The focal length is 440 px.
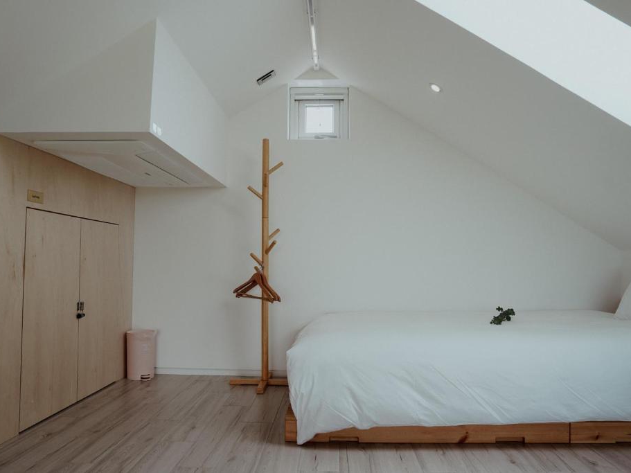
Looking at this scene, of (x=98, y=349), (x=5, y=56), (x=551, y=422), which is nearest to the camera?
(x=5, y=56)

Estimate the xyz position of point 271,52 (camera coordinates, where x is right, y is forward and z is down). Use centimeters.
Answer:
(-35, 348, -147)

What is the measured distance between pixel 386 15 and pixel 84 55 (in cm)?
180

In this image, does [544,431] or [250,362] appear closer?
[544,431]

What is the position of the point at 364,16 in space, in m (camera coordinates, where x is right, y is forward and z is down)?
(0.33, 2.94, -1.48)

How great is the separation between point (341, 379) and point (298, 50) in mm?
2643

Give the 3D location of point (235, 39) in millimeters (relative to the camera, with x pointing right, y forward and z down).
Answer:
(-568, 3077, -1390)

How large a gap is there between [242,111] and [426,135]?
1.73 meters

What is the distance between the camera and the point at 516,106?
282 centimetres

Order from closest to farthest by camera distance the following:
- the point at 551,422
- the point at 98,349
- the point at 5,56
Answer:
the point at 5,56, the point at 551,422, the point at 98,349

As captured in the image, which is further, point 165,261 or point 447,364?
point 165,261

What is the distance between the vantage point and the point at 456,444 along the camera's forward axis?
2.58 meters

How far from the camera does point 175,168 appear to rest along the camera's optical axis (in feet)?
10.4

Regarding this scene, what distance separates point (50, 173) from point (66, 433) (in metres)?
1.66

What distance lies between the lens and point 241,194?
4063mm

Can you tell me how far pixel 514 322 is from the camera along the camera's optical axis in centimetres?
313

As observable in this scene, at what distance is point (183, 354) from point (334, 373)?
199cm

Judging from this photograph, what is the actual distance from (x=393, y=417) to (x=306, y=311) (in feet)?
5.22

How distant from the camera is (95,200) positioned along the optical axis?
345cm

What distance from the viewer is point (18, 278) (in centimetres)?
263

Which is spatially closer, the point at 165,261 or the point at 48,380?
the point at 48,380

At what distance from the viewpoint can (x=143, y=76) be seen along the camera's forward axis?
2374mm

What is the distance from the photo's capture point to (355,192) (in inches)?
158
